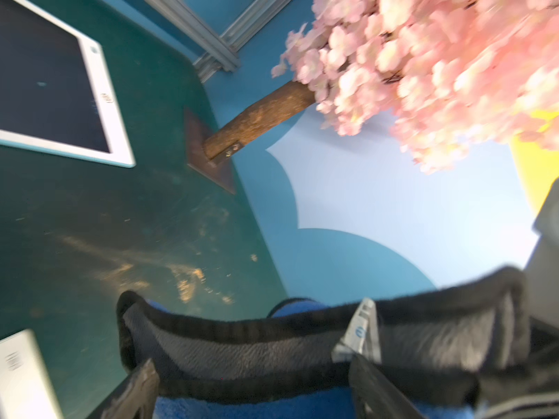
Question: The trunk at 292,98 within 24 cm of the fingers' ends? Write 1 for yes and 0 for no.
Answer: 0

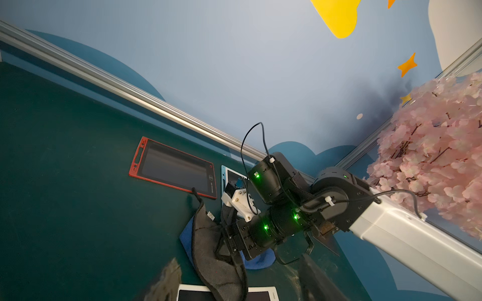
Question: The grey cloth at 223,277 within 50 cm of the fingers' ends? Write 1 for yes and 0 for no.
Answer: 1

